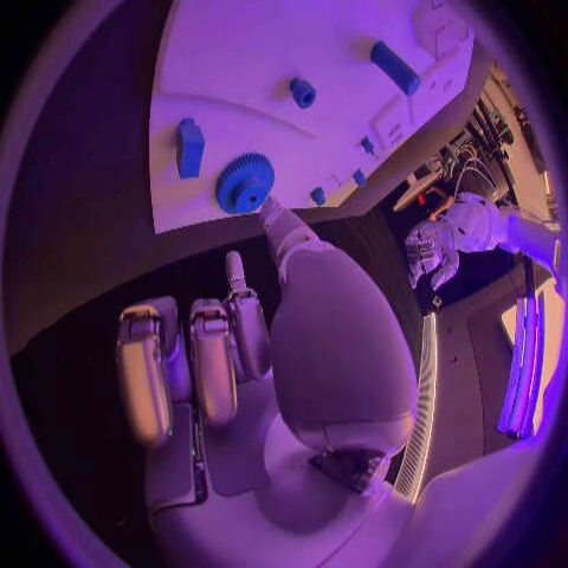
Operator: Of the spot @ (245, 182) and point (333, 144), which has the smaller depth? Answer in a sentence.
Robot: Of point (333, 144) and the spot @ (245, 182), the one nearer the lens is the spot @ (245, 182).
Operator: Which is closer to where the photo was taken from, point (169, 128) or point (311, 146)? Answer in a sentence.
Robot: Between point (169, 128) and point (311, 146), the one closer to the camera is point (169, 128).
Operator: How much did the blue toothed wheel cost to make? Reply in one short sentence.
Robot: The photo can't show what it cost.
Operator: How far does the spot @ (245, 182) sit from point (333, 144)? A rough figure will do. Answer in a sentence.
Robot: A string stretched from point (333, 144) to the spot @ (245, 182) would measure 0.12 m.
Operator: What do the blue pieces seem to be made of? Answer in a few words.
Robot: Plastic, by the look of it
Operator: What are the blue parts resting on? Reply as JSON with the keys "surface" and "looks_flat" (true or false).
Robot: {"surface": "pale board or tabletop", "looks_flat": true}
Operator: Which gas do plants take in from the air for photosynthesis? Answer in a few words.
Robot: Carbon dioxide
